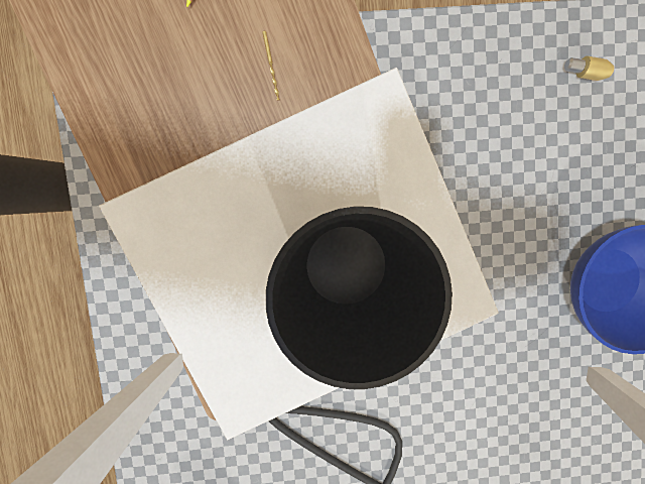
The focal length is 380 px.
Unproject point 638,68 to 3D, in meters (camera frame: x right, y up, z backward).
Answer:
(0.272, 0.150, -0.317)

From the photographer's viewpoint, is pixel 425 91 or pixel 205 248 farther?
pixel 425 91

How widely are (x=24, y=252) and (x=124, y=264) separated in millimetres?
1165

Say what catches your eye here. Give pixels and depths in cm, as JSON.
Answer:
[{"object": "cup", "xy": [358, 297], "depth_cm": 25.0}, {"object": "bowl", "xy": [638, 287], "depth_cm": 33.6}, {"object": "box", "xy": [247, 215], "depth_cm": 24.7}, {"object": "plug", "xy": [590, 68], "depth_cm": 30.2}]

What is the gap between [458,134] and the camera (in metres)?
0.323

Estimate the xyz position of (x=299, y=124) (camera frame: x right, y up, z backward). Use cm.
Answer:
(-1.4, 7.3, -24.0)

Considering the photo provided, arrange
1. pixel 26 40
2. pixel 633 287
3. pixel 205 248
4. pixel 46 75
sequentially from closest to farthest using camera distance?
pixel 205 248 → pixel 46 75 → pixel 633 287 → pixel 26 40

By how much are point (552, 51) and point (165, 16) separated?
1.045 feet

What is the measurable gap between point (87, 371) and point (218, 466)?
1.151 metres

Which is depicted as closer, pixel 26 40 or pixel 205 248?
pixel 205 248

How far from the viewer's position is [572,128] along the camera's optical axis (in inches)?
12.72

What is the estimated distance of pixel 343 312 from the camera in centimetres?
23.8

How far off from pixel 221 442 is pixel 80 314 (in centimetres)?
112.3

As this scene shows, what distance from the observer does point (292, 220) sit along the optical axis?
247 millimetres

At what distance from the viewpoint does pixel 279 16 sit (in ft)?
1.016

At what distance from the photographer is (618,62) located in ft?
1.039

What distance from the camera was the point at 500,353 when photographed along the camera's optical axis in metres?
0.347

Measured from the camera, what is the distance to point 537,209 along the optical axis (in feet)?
1.086
